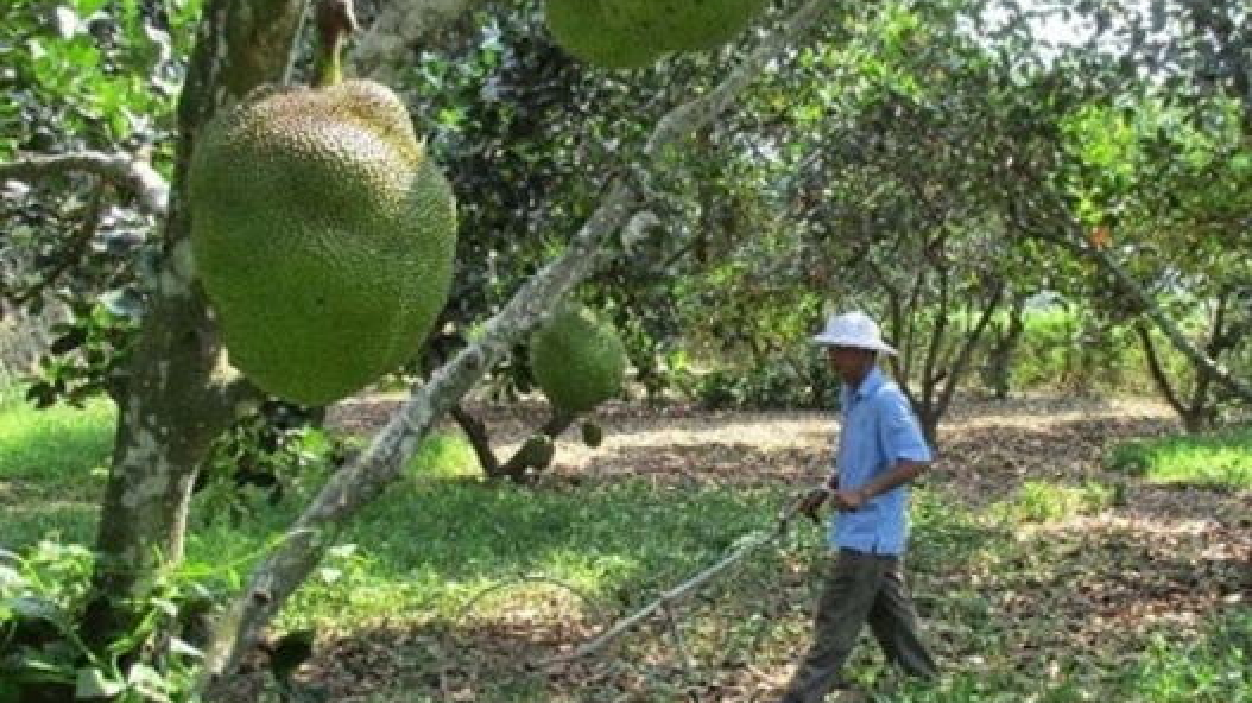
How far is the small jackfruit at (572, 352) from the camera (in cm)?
431.6
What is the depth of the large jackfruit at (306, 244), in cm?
125.7
